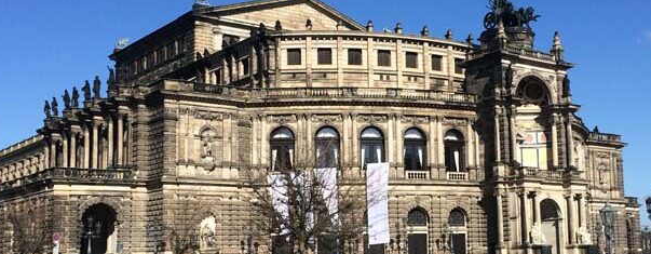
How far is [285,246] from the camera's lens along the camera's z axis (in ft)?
112

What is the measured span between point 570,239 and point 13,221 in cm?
4364

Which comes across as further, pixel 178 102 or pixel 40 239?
pixel 178 102

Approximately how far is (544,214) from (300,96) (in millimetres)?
23376

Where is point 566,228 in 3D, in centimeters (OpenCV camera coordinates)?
(2030, 855, 7382)

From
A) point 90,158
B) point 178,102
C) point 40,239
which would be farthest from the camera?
point 90,158

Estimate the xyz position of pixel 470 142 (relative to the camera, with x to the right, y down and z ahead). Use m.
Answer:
(12.24, 1.27, 74.56)

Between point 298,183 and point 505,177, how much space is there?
4198cm

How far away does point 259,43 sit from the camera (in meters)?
74.9

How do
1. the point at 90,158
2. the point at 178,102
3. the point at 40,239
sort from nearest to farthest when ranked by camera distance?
the point at 40,239, the point at 178,102, the point at 90,158

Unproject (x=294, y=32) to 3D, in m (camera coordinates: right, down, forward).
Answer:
(-2.60, -7.84, 74.47)

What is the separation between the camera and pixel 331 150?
5834 centimetres

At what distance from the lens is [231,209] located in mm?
69161

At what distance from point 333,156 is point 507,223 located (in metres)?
23.5

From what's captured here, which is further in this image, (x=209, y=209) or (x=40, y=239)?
(x=209, y=209)

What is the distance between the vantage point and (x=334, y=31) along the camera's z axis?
74.8 m

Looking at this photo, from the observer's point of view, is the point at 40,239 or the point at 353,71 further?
the point at 353,71

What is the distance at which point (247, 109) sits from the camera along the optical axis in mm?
70857

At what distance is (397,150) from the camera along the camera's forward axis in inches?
2816

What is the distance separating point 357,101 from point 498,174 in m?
12.9

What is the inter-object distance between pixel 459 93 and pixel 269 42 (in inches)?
653

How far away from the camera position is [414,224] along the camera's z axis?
71.6 meters

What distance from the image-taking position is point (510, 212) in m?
71.0
